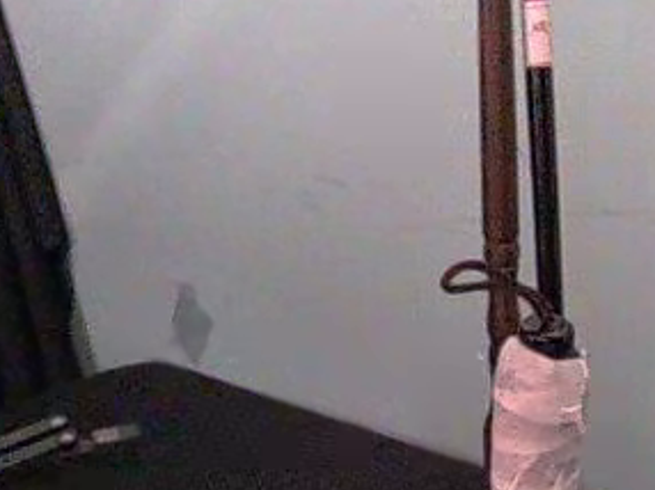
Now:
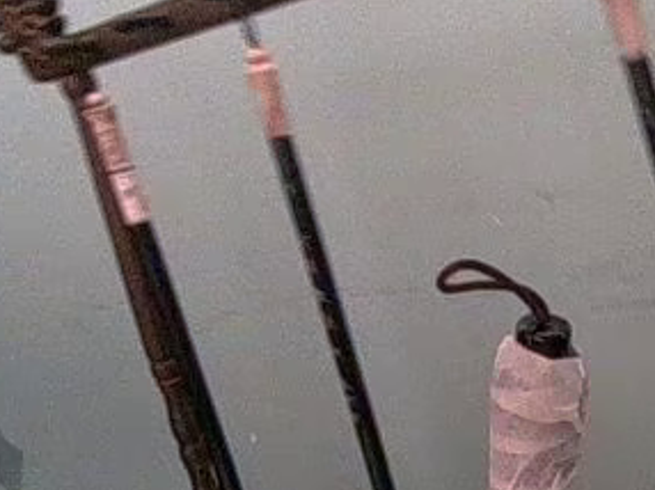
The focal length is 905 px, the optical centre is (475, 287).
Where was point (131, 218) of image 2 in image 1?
[532, 59]
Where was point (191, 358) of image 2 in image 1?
[552, 244]
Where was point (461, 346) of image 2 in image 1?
out of view
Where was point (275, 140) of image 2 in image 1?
out of view
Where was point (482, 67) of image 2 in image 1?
out of view
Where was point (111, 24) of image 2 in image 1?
out of view
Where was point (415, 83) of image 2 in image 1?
out of view
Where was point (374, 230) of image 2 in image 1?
out of view
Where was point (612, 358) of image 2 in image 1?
out of view
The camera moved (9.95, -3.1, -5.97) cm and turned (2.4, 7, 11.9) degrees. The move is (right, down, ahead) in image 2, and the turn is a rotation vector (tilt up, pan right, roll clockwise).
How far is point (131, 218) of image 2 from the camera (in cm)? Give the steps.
Match in image 1: (532, 59)
Lens distortion: small
Corrected for the turn = (532, 59) rotated by (-2.4, -7, -11.9) degrees = (378, 103)
Disparity in x = 378 - 131 = 247 px
Pixels from centre = 378 - 475 = -97 px
Depth = (focal length * move right - pixels from centre * move ahead) / disparity = (905 * 9.95 - (-97) * (-5.97)) / 247 = (9004.75 - 579.09) / 247 = 8425.66 / 247 = 34.1 cm
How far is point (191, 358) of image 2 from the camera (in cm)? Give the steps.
Match in image 1: (552, 244)
Lens distortion: small
Corrected for the turn = (552, 244) rotated by (-2.4, -7, -11.9) degrees = (435, 278)
Disparity in x = 435 - 191 = 244 px
Pixels from centre = 435 - 475 = -40 px
Depth = (focal length * move right - pixels from centre * move ahead) / disparity = (905 * 9.95 - (-40) * (-5.97)) / 244 = (9004.75 - 238.8) / 244 = 8765.95 / 244 = 35.9 cm
